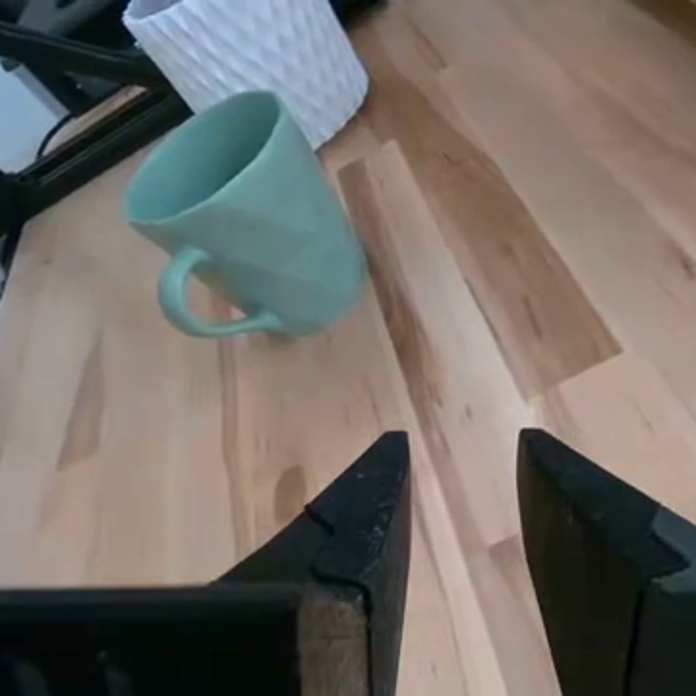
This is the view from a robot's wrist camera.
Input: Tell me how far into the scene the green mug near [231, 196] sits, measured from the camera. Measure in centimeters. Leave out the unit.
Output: 26.0
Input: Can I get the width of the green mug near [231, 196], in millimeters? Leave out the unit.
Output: 84
